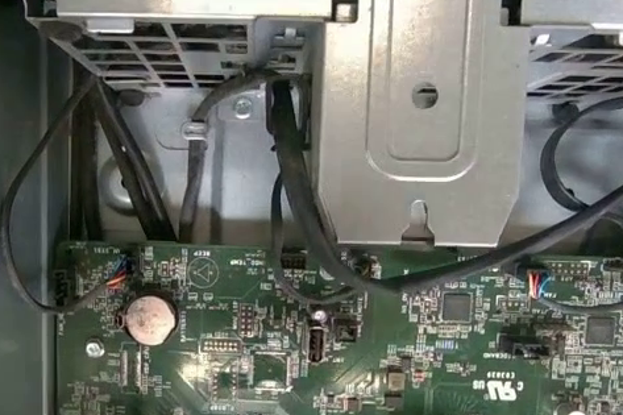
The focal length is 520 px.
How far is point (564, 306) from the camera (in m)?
0.203
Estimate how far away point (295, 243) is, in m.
0.217
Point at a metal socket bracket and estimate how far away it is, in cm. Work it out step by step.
Location: (422, 79)
Opposite edges: (316, 78), (524, 83)
Size in the image = √((524 - 316)² + (83 - 78)²) = 208 px
Physical size ≈ 5.0 cm
Distance from the camera = focal length × physical size / size in the image = 520 × 5.0 / 208 = 12.5 cm
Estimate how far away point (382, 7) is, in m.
0.123
